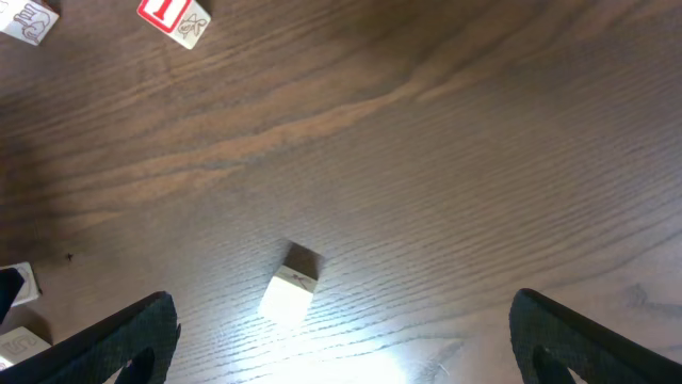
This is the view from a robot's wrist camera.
Measured from the fingertips, the pale block @ (29, 293) is 31.2cm away.
To be level with the white block @ (22, 345), the gripper must still advance 12.0cm.
To point right at the white block @ (22, 345), I need to shift 24.6cm to the left and 14.9cm down.
